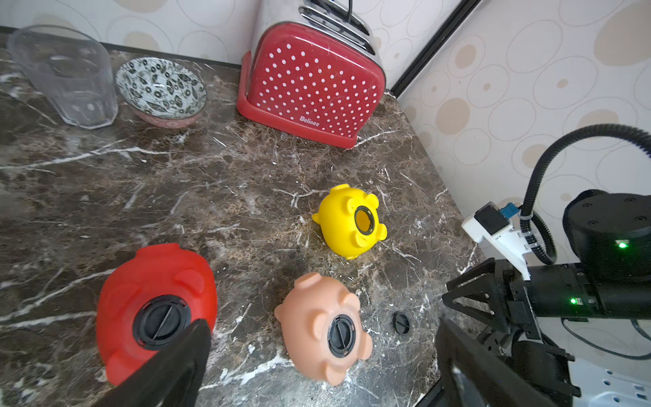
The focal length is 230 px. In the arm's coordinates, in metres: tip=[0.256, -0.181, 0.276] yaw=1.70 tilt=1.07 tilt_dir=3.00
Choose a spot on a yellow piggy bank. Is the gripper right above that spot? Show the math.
Yellow piggy bank: at (353, 229)
Going straight down, the gripper lands at: (232, 344)
Gap right in the picture ≈ 0.141 m
Gap up in the picture ≈ 0.144 m
Picture right, in the arm's axes = (cos(yaw), sin(yaw)) = (cos(1.70), sin(1.70)) = (-0.129, 0.992)
Picture up, in the arm's axes = (-sin(yaw), cos(yaw)) = (-0.992, -0.129)
Move = gap right × picture right + gap up × picture up = 0.141 × (-0.129, 0.992) + 0.144 × (-0.992, -0.129) = (-0.161, 0.121) m
Target = tip + move = (0.256, -0.181) + (-0.161, 0.121) = (0.095, -0.060) m
Distance to move = √((-0.161)² + 0.121²) = 0.201 m
Lined up (within 0.02 m)? 0.201 ≥ 0.02, so no
